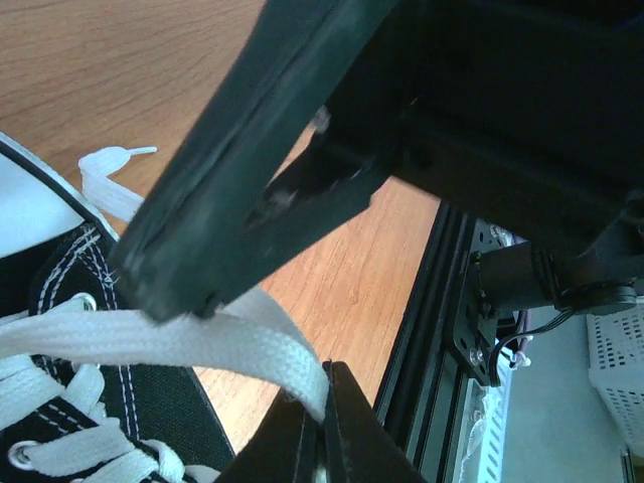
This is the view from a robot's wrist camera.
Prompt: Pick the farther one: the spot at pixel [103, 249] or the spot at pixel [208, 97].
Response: The spot at pixel [208, 97]

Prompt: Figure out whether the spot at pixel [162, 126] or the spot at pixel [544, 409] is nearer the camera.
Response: The spot at pixel [162, 126]

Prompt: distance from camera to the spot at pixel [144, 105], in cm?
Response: 19.4 centimeters

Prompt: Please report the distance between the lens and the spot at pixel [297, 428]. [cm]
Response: 6.4 centimeters

